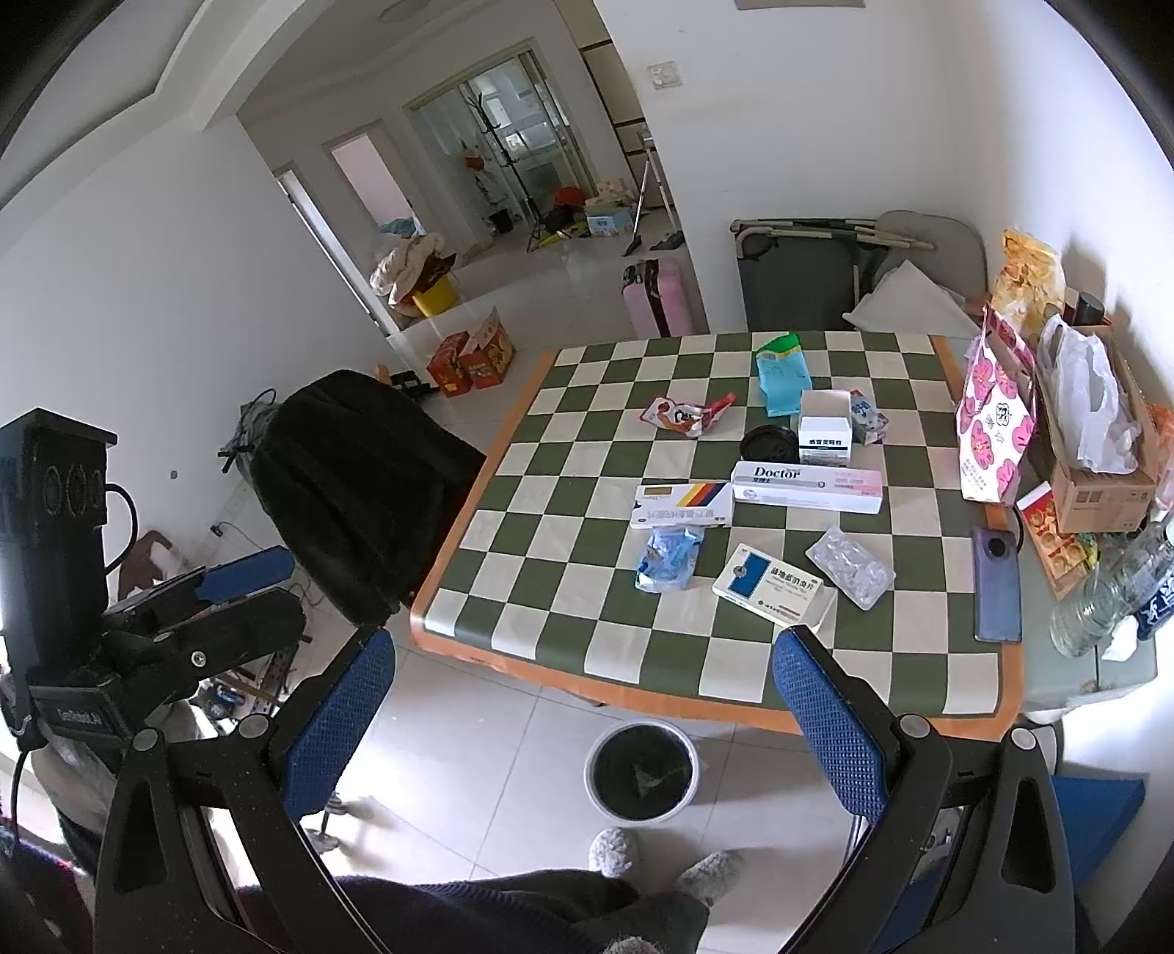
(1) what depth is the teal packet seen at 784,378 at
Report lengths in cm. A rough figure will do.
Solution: 67 cm.
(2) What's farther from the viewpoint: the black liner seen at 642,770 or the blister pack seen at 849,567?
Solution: The black liner.
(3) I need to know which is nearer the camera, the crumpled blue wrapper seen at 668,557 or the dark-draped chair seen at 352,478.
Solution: The crumpled blue wrapper.
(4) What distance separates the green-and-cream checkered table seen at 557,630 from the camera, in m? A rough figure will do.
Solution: 0.61 m.
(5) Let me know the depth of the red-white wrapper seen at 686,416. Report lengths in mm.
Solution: 761 mm.
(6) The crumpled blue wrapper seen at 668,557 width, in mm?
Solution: 71 mm.
